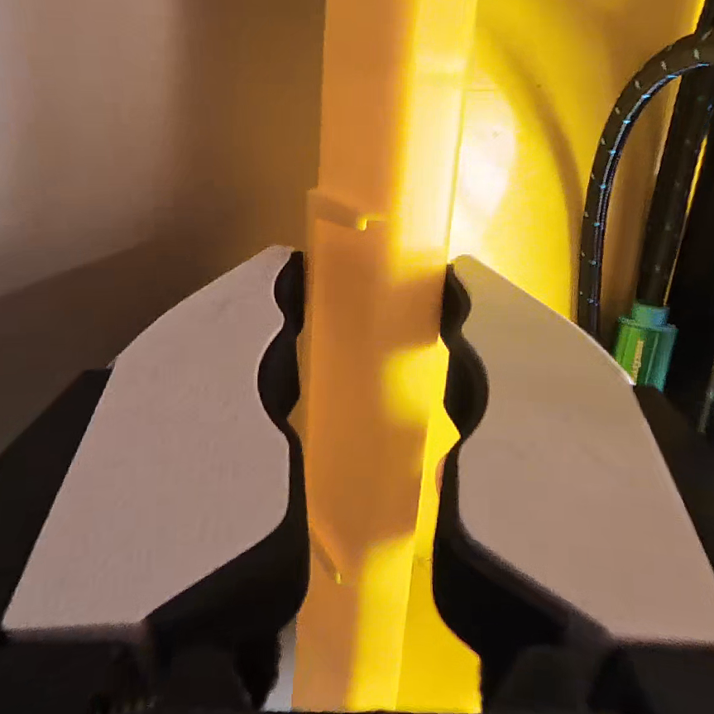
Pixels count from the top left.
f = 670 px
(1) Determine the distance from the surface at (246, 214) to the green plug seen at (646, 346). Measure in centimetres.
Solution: 11.5
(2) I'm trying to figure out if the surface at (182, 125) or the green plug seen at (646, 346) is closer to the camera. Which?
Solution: surface at (182, 125)
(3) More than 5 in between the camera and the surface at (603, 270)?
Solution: Yes.
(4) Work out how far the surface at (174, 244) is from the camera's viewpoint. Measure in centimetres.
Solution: 14.5
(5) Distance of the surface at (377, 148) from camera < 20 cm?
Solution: Yes.
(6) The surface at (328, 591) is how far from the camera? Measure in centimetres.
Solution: 14.4
